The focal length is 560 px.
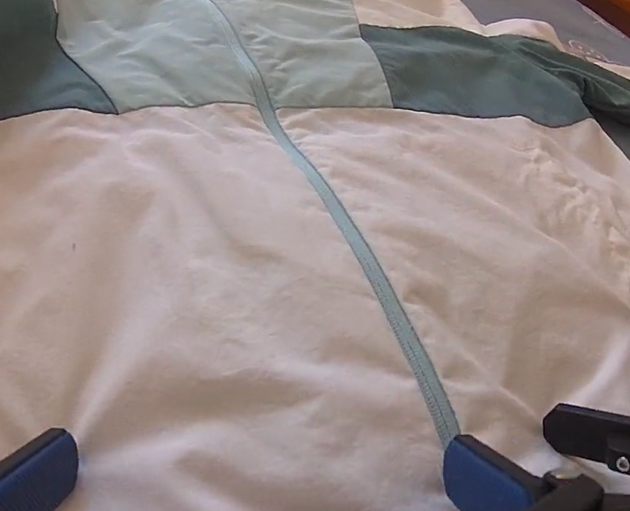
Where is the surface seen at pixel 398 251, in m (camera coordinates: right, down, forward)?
(0.033, -0.002, 0.219)

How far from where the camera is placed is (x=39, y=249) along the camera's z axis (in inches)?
7.01

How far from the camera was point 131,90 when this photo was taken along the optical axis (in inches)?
10.52

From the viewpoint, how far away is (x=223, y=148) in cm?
24.6

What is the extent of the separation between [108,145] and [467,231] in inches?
6.30

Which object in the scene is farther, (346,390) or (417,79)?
(417,79)

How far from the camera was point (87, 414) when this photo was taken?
142 mm

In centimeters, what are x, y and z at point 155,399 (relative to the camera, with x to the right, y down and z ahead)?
(-4.5, 4.0, 15.1)

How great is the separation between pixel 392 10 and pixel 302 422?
38.2cm

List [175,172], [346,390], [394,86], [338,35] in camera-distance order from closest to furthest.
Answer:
[346,390], [175,172], [394,86], [338,35]

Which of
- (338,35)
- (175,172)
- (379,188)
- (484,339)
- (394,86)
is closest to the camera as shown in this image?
(484,339)

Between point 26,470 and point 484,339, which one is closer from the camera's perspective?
point 26,470

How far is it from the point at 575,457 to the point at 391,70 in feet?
0.845

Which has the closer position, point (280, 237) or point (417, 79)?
point (280, 237)

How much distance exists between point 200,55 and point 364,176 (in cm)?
12.8

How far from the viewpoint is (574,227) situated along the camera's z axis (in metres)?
0.278

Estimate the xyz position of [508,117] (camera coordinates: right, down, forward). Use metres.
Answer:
(0.129, -0.093, 0.352)

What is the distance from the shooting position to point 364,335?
0.183 metres

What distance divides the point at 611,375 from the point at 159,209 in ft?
0.633

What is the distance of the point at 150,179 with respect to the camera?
21.8cm

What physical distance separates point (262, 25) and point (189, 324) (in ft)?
0.857

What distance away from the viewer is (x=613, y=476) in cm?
16.8

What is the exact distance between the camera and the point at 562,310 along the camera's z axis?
0.226 metres
